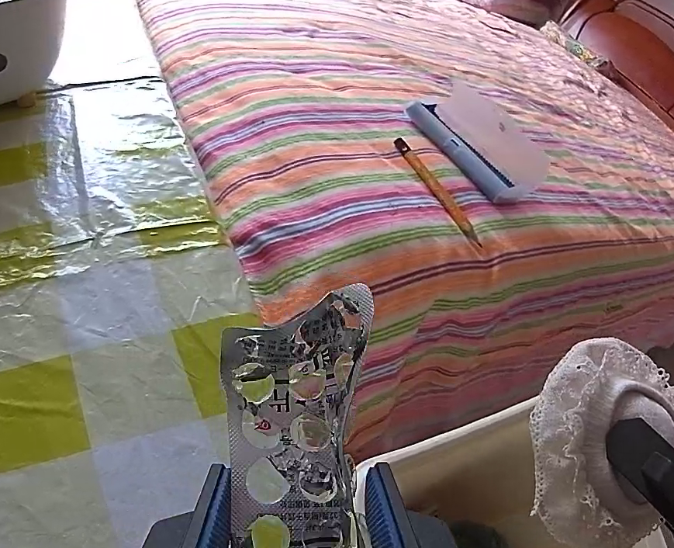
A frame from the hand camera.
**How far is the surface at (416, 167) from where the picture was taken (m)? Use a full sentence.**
The camera is separated from the surface at (416, 167) by 0.432 m.

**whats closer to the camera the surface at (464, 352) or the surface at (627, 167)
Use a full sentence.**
Of the surface at (464, 352) and the surface at (627, 167), the shallower in depth is the surface at (464, 352).

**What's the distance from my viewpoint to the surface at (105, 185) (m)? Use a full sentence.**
The camera is separated from the surface at (105, 185) by 0.314 m.

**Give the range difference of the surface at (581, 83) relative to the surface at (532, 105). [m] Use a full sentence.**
The front-to-back separation from the surface at (532, 105) back to the surface at (581, 83) is 0.491 m.

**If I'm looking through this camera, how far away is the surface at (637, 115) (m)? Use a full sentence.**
From the lens, the surface at (637, 115) is about 1.415 m away.

